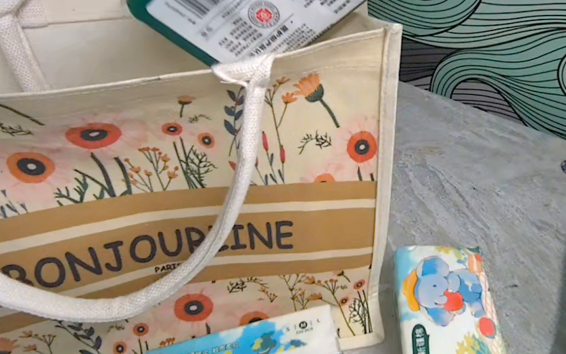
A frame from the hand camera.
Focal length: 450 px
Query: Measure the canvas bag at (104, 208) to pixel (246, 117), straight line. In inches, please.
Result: roughly 5.8 inches
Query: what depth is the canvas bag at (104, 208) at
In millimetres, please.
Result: It's 379 millimetres away.
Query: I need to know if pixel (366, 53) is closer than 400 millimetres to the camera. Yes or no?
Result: yes
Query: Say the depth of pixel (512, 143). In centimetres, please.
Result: About 64.0 centimetres from the camera.
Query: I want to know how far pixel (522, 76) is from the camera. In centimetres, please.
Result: Roughly 69.9 centimetres from the viewpoint.
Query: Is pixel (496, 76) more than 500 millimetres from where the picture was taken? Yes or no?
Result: yes
